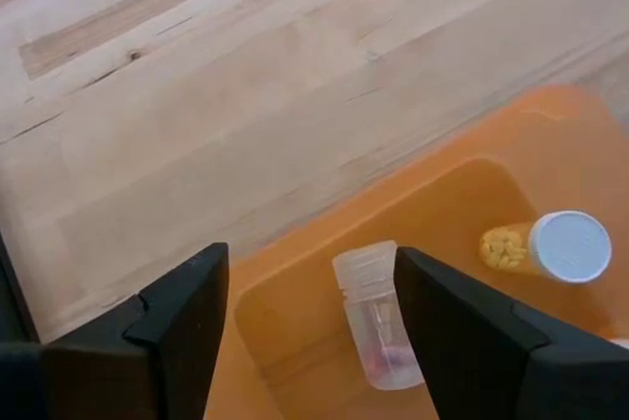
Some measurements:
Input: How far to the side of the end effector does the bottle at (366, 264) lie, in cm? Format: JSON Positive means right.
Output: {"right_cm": 3.0}
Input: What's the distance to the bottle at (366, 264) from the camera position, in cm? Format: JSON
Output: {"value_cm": 19.2}
